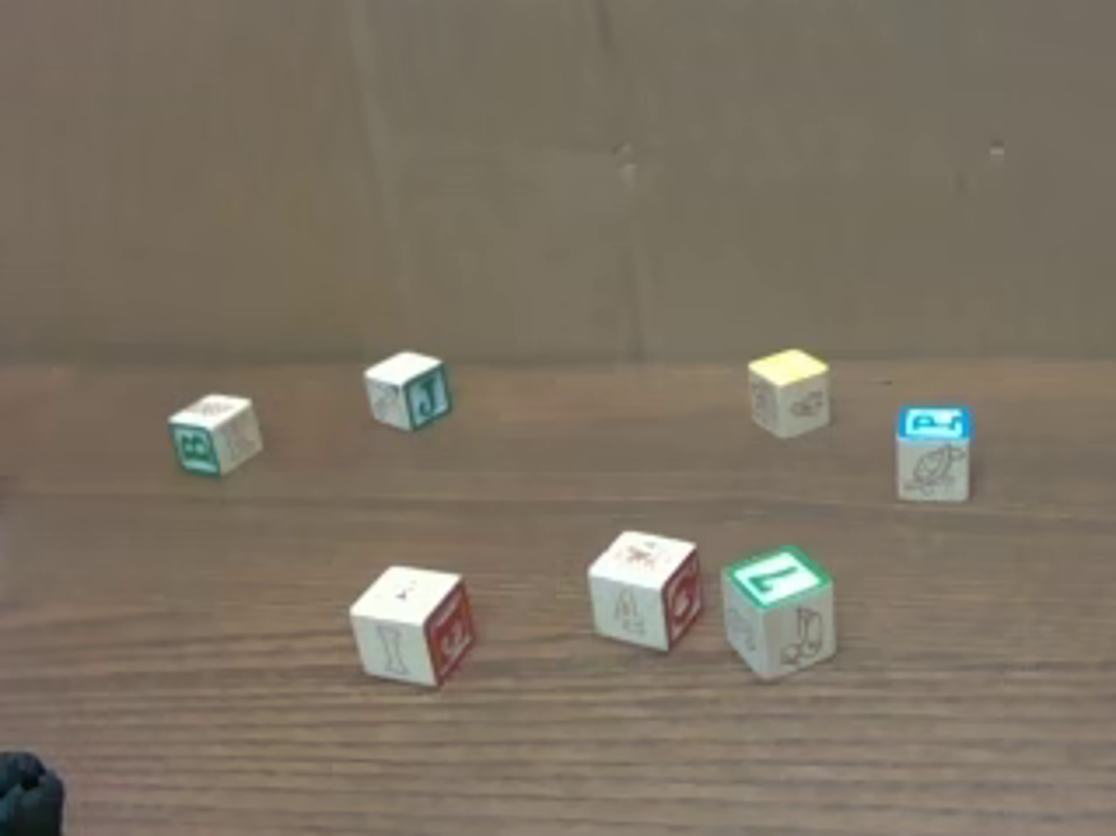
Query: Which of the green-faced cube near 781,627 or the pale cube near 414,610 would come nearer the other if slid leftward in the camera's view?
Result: the green-faced cube
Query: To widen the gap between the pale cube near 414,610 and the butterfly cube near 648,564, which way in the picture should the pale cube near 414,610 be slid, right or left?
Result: left
